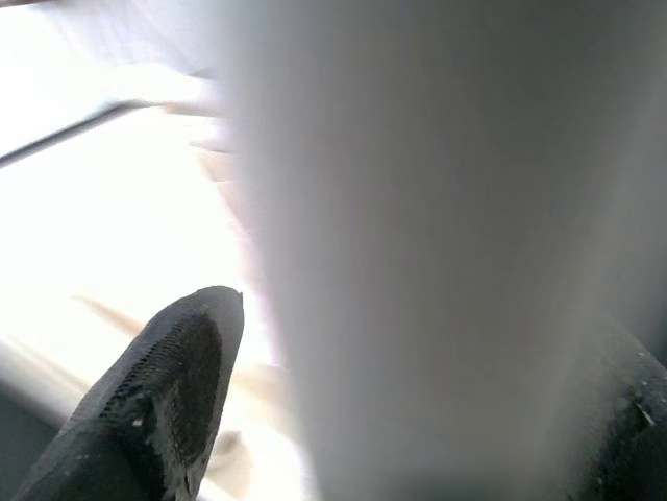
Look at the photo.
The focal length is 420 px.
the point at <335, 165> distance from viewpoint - 85 mm
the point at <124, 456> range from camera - 56 mm
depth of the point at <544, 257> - 71 mm
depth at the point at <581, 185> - 95 mm
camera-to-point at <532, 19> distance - 76 mm
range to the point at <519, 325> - 65 mm
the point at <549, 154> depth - 84 mm
